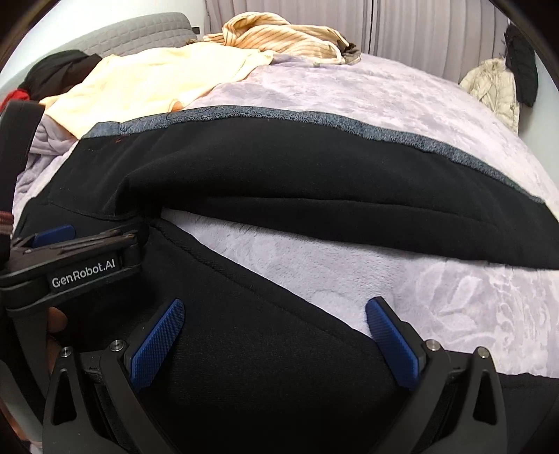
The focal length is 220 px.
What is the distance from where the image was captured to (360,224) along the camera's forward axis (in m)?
0.124

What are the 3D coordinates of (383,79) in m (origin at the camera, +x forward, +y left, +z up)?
(0.368, -0.267, 0.389)

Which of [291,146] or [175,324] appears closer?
[175,324]

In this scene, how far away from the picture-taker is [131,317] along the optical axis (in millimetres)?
109

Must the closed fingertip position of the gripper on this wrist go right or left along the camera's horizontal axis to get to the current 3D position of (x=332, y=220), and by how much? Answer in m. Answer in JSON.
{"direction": "right", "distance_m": 0.034}

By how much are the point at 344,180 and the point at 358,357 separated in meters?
0.105

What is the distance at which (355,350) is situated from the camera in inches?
3.71

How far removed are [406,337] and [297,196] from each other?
3.98 inches

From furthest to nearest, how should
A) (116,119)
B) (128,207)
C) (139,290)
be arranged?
(116,119) > (128,207) > (139,290)

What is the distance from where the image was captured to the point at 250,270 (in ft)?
0.430

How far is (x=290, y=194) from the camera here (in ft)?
0.438

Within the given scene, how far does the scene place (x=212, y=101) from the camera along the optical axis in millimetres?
280

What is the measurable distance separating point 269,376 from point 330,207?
10.1 centimetres

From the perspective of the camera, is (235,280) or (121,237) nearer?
(121,237)

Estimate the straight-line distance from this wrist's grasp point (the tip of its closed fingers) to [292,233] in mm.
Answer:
43

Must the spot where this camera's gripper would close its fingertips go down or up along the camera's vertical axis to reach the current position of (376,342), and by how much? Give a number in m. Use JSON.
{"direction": "down", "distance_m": 0.020}

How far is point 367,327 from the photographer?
10.7 centimetres

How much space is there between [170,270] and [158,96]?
42.7 centimetres

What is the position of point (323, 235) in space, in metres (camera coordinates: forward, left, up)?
(0.135, -0.031, 0.001)

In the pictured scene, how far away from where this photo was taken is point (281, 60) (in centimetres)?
45.9

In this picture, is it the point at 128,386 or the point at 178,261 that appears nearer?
the point at 128,386

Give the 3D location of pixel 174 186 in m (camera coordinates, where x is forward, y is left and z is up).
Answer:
(0.139, 0.072, 0.036)

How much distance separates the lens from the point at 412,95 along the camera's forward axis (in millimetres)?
294

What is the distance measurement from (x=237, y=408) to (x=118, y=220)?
0.158 m

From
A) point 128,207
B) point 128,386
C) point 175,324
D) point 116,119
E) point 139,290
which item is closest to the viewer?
point 128,386

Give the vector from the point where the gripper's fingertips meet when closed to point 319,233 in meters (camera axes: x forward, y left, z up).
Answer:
(0.006, -0.027, 0.039)

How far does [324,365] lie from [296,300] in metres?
0.040
